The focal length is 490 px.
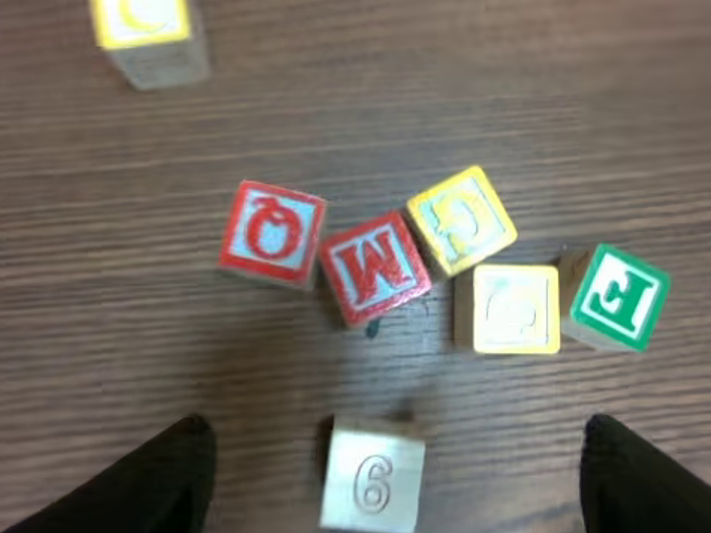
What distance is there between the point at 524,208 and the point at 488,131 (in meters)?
0.036

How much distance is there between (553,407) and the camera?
7.38 inches

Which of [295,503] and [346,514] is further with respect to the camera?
[295,503]

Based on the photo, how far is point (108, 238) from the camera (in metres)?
0.195

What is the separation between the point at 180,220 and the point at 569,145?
163 millimetres

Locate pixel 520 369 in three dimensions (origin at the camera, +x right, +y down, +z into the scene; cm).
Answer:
(6.6, 4.1, 18.9)

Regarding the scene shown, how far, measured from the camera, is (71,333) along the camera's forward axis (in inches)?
7.49

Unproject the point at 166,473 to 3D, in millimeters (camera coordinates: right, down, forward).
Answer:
(-30, 33, 78)

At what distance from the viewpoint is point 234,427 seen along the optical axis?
0.186m

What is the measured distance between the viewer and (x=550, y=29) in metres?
0.208

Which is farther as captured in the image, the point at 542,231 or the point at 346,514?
the point at 542,231

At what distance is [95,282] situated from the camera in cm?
19.3

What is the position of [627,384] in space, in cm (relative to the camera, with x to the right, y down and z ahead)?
(11.1, 4.8, 18.9)

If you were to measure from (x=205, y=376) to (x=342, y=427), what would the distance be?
60mm

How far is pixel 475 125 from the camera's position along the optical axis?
0.663 feet

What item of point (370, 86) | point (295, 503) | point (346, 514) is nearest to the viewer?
point (346, 514)

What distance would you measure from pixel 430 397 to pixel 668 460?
120mm

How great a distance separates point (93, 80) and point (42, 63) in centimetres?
2.1

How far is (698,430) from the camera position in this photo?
18.6 centimetres

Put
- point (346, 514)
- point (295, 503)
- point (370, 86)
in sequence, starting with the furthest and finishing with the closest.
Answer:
point (370, 86) → point (295, 503) → point (346, 514)

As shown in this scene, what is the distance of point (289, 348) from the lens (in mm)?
190

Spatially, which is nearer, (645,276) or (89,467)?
(645,276)

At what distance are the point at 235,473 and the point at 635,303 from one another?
157 mm
